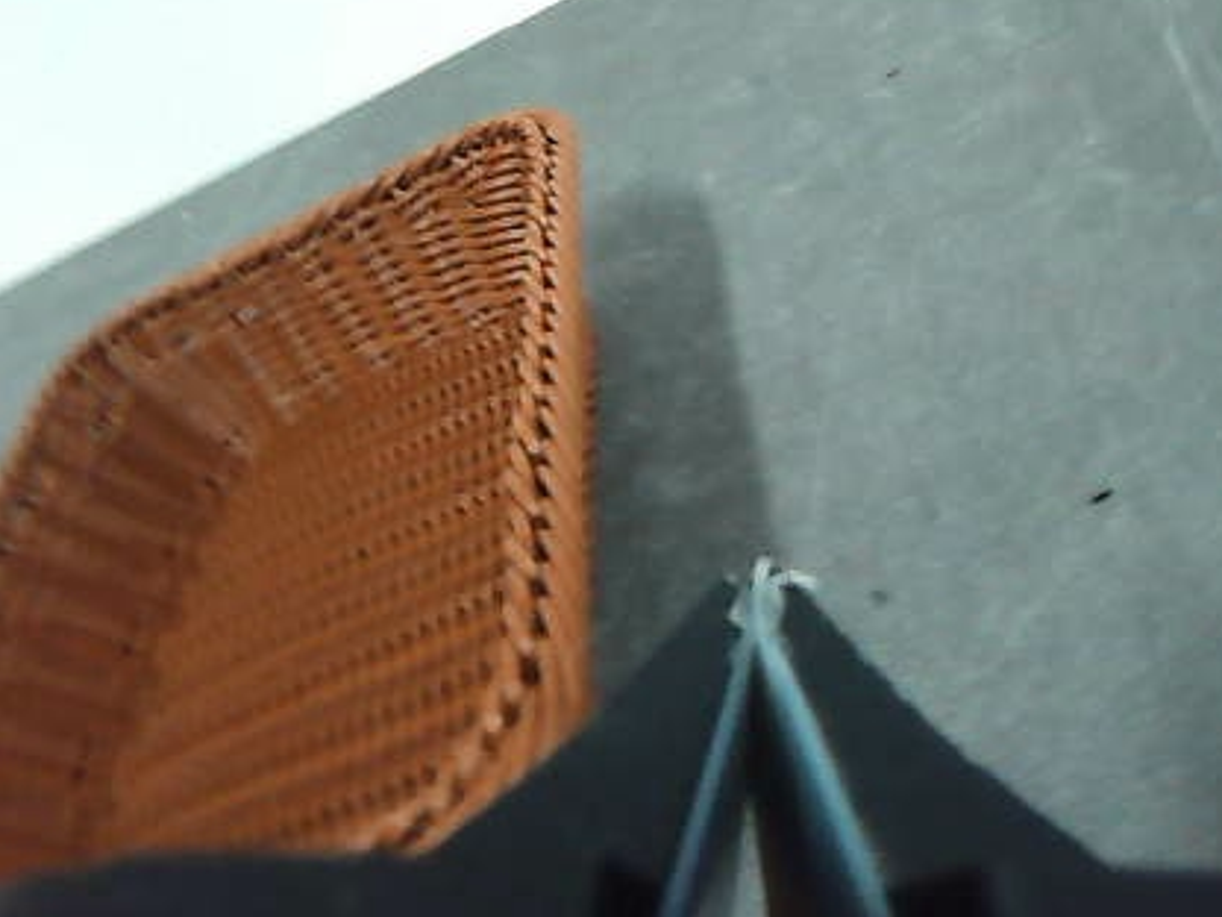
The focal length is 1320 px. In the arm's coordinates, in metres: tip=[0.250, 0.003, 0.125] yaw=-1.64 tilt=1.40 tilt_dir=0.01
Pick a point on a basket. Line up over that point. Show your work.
Basket: pixel (251, 565)
Spot straight below the gripper: below the picture
Error right in the picture: about -0.208 m
Error up in the picture: about 0.200 m
Picture right, in the arm's axes = (cos(yaw), sin(yaw)) = (cos(-1.64), sin(-1.64)) = (-0.069, -0.998)
Picture up, in the arm's axes = (-sin(yaw), cos(yaw)) = (0.998, -0.069)
Move = error right * picture right + error up * picture up = -0.208 * (-0.069, -0.998) + 0.200 * (0.998, -0.069) = (0.214, 0.194) m
Goal = tip + move = (0.250, 0.003) + (0.214, 0.194) = (0.464, 0.197) m
Distance to move = sqrt(0.214^2 + 0.194^2) = 0.289 m
Already lined up (within 0.02 m)? 0.289 >= 0.02, so no
